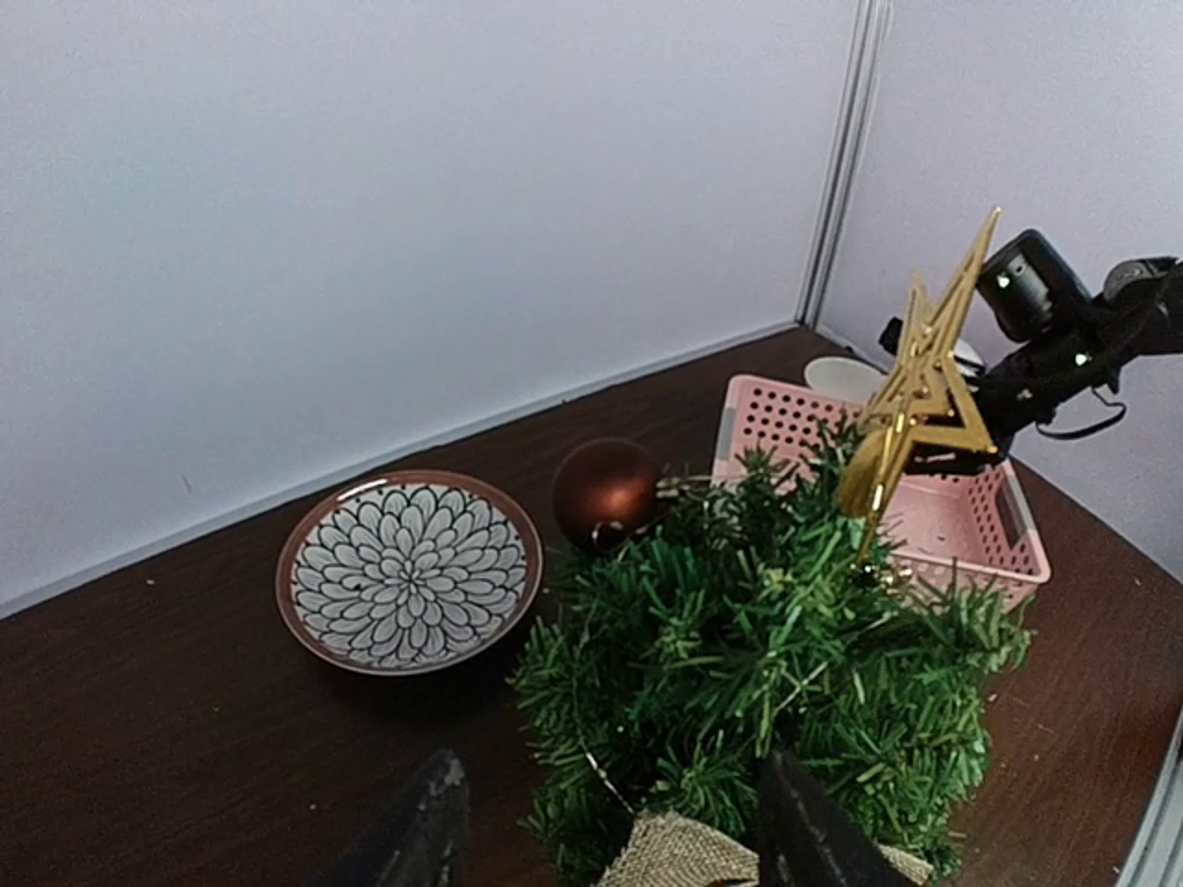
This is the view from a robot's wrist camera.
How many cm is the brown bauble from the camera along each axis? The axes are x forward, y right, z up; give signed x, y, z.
23.7, -0.1, -0.9

